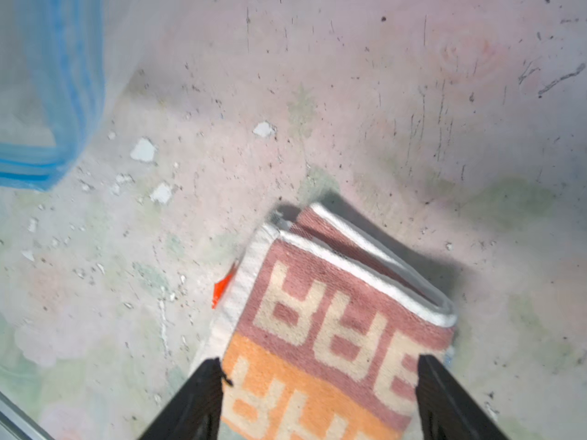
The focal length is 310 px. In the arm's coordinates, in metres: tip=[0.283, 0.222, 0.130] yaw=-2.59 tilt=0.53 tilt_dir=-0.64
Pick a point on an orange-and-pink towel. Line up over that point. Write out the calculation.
Orange-and-pink towel: pixel (329, 316)
Spot straight below the gripper: (347, 283)
Gap right in the image: about -0.010 m
Gap up in the image: about -0.021 m
Image right, in the arm's axes = (cos(yaw), sin(yaw)) = (cos(-2.59), sin(-2.59)) = (-0.852, -0.524)
Image up, in the arm's axes = (-sin(yaw), cos(yaw)) = (0.524, -0.852)
Move = gap right * image right + gap up * image up = -0.010 * (-0.852, -0.524) + (-0.021) * (0.524, -0.852) = (-0.002, 0.023) m
Goal = tip + move = (0.283, 0.222) + (-0.002, 0.023) = (0.281, 0.245) m
Distance to move = sqrt((-0.002)^2 + 0.023^2) = 0.023 m
Lined up already (within 0.02 m)? 0.023 >= 0.02, so no
